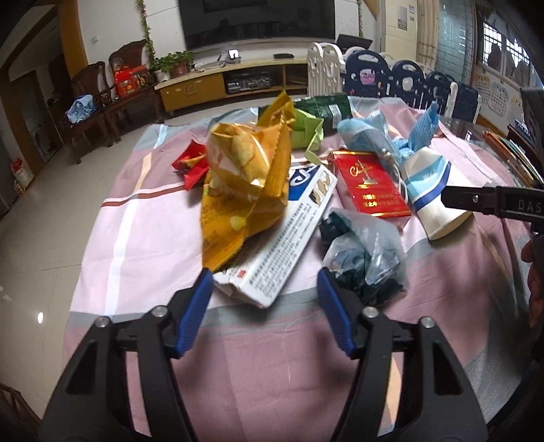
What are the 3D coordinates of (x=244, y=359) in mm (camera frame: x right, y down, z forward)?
(-12, 89, 111)

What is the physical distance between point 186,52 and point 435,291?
2345mm

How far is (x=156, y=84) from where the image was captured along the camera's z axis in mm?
1485

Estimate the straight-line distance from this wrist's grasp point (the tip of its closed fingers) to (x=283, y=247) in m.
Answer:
0.021

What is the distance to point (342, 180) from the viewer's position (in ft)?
0.596

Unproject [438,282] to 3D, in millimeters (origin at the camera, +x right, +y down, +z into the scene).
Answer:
(145, 53, 122)

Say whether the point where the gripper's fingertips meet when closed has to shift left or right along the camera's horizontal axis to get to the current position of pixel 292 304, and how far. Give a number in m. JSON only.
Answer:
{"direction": "right", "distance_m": 0.020}

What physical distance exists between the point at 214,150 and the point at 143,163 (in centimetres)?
23.4

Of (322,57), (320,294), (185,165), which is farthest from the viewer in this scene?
(322,57)

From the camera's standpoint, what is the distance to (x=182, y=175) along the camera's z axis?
0.246 m

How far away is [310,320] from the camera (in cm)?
12.5

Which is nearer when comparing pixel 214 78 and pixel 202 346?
pixel 202 346

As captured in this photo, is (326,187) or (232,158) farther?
(326,187)

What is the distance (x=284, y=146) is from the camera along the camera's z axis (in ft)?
0.376

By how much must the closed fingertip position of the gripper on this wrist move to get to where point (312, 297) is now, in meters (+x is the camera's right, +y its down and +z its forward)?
(0.034, 0.020, 0.005)

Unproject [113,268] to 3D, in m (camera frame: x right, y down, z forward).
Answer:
(-0.147, 0.048, 0.161)

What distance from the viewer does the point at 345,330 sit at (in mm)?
66

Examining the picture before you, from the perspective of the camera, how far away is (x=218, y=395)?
0.094m

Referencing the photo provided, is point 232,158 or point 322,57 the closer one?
point 232,158

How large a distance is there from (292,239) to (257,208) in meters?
0.039

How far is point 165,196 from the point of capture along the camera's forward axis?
0.731 ft

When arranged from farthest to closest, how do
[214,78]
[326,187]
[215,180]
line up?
[214,78]
[326,187]
[215,180]

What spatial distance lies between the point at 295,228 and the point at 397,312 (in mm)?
99

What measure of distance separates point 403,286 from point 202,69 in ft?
7.268

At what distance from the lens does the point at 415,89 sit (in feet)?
3.432

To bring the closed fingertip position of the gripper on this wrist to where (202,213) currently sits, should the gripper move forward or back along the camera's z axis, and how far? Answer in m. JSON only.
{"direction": "forward", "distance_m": 0.025}

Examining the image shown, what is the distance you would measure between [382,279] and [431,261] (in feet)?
0.294
